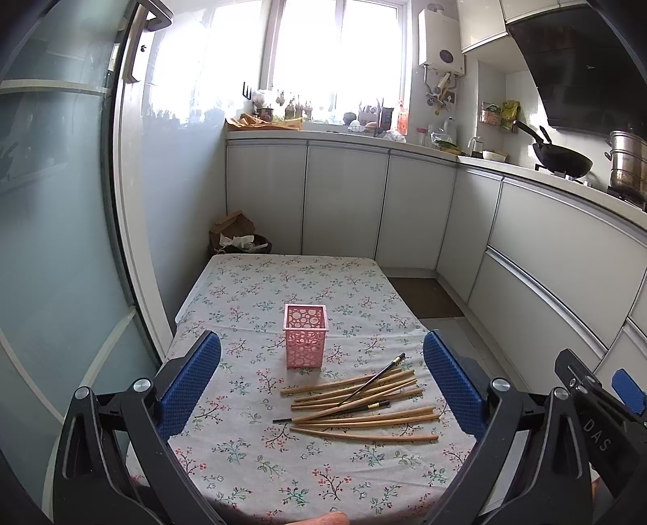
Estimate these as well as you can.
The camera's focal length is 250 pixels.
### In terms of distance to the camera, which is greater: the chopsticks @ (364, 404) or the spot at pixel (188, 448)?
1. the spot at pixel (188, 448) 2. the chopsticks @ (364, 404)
2. the chopsticks @ (364, 404)

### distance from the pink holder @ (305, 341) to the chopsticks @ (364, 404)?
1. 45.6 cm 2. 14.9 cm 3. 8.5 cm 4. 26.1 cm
2. 14.9 cm

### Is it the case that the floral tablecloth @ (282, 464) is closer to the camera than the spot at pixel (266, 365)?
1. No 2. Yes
2. Yes

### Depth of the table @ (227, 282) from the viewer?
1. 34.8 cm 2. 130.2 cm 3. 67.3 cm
3. 67.3 cm

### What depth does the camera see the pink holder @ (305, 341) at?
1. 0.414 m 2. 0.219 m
1. 0.414 m

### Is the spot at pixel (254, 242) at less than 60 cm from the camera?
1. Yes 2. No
2. No

